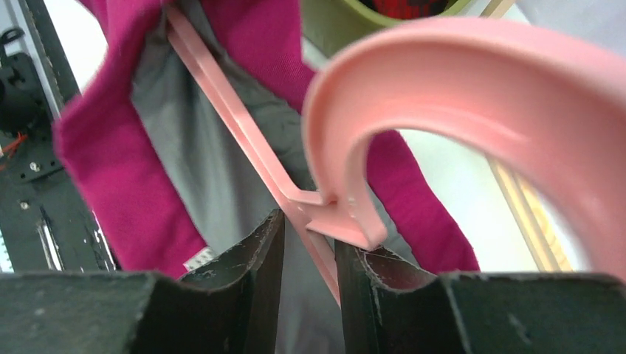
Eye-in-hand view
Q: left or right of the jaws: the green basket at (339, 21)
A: Right, I think.
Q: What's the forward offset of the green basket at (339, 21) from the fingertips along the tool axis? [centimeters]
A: Something like 29.8 cm.
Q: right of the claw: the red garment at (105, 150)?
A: nope
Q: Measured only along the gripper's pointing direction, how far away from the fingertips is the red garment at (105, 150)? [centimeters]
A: Around 2.3 cm to go.
